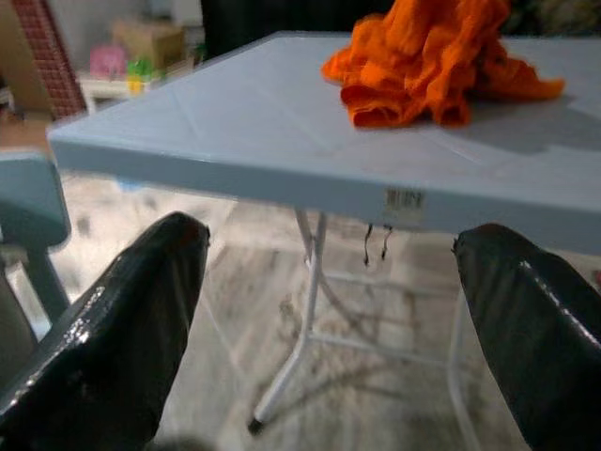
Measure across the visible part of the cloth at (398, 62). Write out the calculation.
Real span ≈ 27.1 cm
Opposite edges: (325, 64), (523, 61)
Span in pixels = √((523 − 325)² + (64 − 61)²) = 198 px
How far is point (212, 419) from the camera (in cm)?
89.5
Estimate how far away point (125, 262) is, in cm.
7.0
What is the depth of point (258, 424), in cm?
87.1
